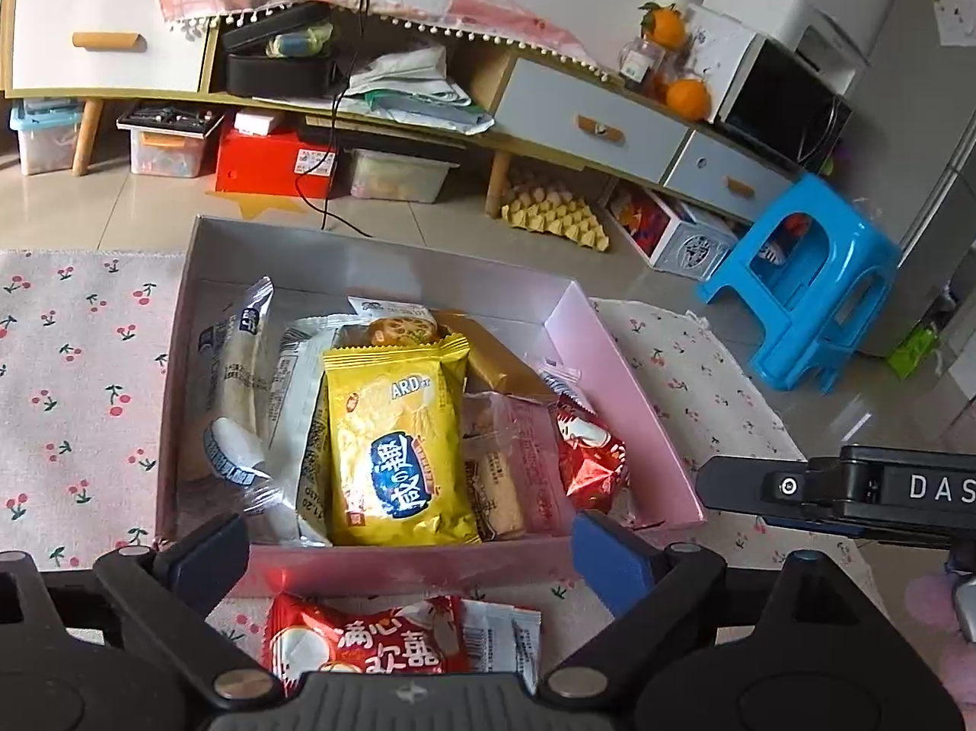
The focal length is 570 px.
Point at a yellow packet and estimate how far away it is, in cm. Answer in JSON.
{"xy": [395, 399], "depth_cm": 22.6}
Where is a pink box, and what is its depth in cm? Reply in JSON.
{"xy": [538, 313], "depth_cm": 38.7}
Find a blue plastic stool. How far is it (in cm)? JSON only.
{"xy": [818, 303], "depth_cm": 101.4}
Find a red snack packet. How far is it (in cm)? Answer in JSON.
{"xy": [310, 636], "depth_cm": 18.5}
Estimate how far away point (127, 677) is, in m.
0.056
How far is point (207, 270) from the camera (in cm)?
30.3
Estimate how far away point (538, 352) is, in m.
0.373
